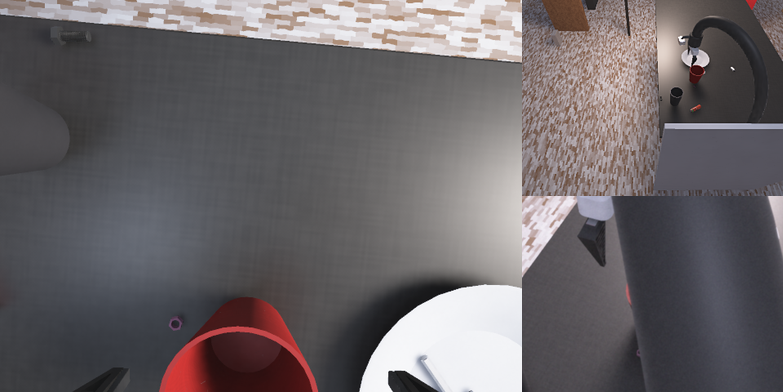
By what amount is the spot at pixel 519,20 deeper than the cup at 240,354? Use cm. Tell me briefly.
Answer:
by 90.2 centimeters
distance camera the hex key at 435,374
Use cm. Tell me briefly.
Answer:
Roughly 28.7 centimeters.
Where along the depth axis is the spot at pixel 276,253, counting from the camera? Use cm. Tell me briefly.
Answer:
Approximately 29.4 centimeters.
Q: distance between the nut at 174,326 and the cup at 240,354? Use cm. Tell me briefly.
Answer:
approx 5.8 centimeters
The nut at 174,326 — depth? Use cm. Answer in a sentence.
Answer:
The camera is 29.6 centimeters from the nut at 174,326.
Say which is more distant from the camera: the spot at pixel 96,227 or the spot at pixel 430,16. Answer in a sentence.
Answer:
The spot at pixel 430,16 is the farther one.
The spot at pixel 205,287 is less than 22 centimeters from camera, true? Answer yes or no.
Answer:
no
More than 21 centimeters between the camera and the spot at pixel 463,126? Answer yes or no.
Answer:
yes
